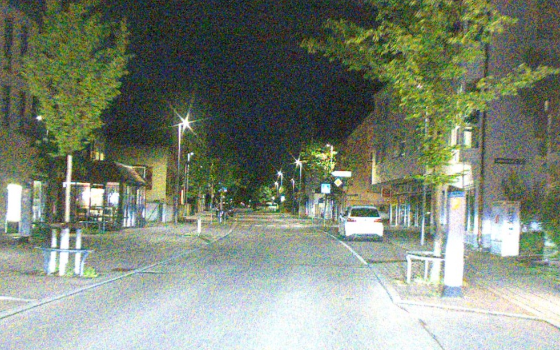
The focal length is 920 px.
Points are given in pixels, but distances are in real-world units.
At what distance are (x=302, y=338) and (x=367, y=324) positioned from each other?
5.47 feet

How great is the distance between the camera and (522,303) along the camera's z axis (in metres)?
15.0

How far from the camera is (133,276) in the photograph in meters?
20.6

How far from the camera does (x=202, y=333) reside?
11.5 metres

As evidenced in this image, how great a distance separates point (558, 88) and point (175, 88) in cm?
4314

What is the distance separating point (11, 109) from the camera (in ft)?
128

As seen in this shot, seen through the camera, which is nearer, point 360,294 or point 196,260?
point 360,294

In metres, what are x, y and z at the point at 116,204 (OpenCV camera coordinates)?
(-9.86, 1.72, 55.93)

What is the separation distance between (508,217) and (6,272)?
1554 cm

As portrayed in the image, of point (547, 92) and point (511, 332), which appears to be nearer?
point (511, 332)

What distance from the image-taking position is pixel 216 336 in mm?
11237

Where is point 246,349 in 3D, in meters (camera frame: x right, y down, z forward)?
(-0.37, 1.87, 10.29)

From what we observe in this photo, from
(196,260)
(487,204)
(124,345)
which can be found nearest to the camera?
(124,345)

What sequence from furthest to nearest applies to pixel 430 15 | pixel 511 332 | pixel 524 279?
pixel 524 279, pixel 430 15, pixel 511 332

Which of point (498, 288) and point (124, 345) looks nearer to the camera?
point (124, 345)

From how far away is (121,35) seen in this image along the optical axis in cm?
1941

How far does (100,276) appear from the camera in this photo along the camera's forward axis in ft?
62.8

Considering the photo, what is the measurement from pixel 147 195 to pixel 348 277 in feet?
121

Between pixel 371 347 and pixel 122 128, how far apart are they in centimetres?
5520

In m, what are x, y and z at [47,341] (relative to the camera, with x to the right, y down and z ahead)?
(-2.67, 1.82, 10.63)

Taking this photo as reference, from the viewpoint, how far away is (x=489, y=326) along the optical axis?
12389 millimetres

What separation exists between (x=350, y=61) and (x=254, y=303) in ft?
19.0

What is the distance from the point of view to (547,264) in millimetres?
23013
